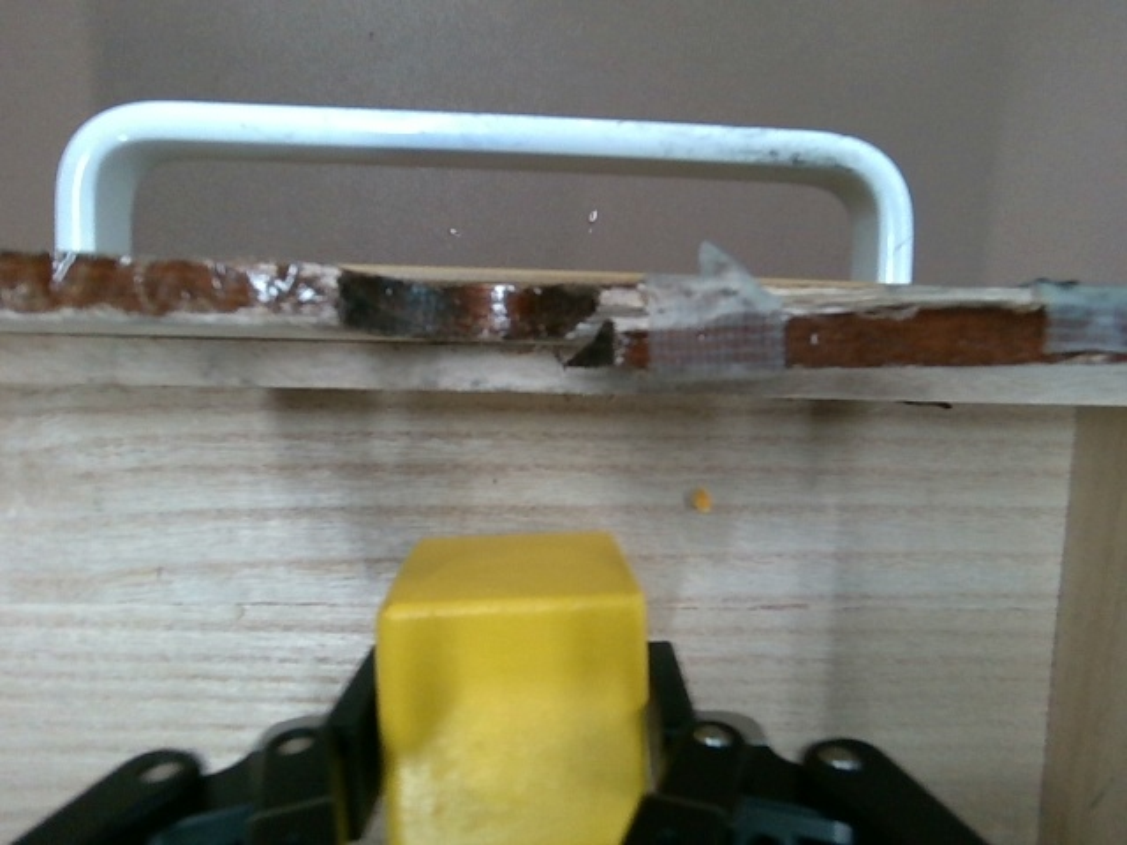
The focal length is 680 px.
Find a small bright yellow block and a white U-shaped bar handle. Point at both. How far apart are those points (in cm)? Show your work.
Small bright yellow block: pixel (511, 638), depth: about 12.6 cm
White U-shaped bar handle: pixel (124, 141), depth: about 12.4 cm
Difference in the image plane: about 11.6 cm
Depth difference = 12.6 - 12.4 = 0.2 cm
Straight-line distance = sqrt(difference in the image plane^2 + depth difference^2) = sqrt(11.6^2 + 0.2^2) = 11.6 cm
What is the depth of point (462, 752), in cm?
12.6
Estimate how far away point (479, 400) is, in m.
0.162
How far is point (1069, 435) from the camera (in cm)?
17.4
